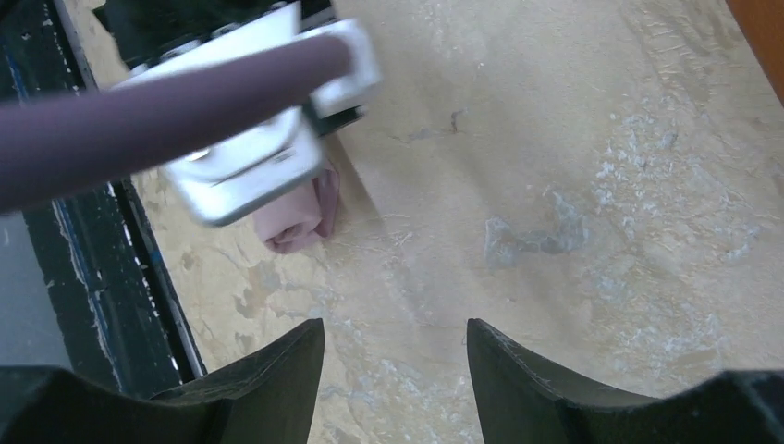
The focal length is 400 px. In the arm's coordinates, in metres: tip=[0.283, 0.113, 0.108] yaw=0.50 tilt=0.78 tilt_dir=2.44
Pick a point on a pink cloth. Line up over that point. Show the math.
Pink cloth: pixel (295, 219)
Spot straight below the gripper: (450, 282)
Gap right in the image ≈ -0.079 m
Gap up in the image ≈ 0.039 m
Image right, in the arm's axes = (cos(yaw), sin(yaw)) = (cos(0.50), sin(0.50)) = (0.878, 0.479)
Image up, in the arm's axes = (-sin(yaw), cos(yaw)) = (-0.479, 0.878)
Move = gap right * image right + gap up * image up = -0.079 * (0.878, 0.479) + 0.039 * (-0.479, 0.878) = (-0.088, -0.004) m
Target = tip + move = (0.283, 0.113) + (-0.088, -0.004) = (0.195, 0.109) m
Distance to move = sqrt((-0.088)^2 + (-0.004)^2) = 0.088 m
Lined up to begin with (within 0.02 m)? 0.088 >= 0.02, so no
